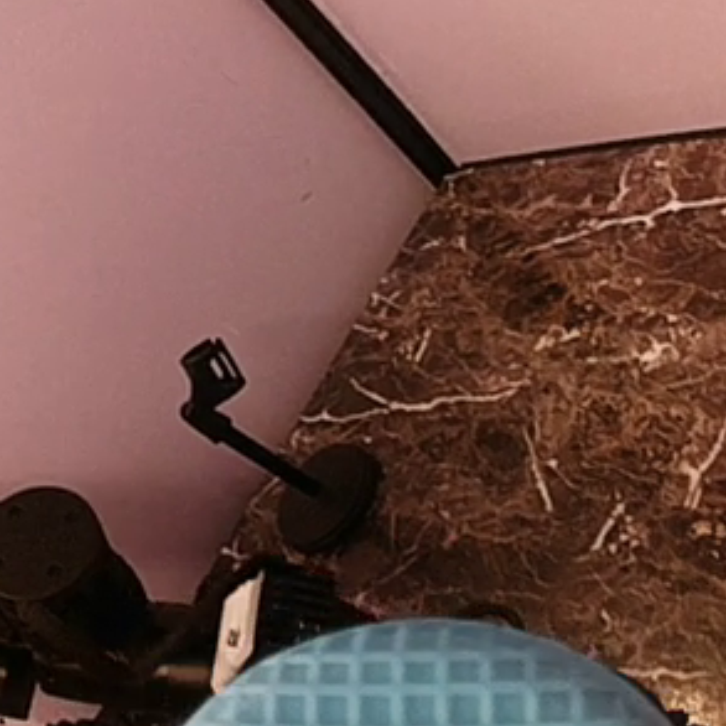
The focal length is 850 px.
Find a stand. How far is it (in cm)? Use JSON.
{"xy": [330, 491], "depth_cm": 74.7}
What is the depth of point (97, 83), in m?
0.769
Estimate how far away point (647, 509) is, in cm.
55.2
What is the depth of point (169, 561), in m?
0.834
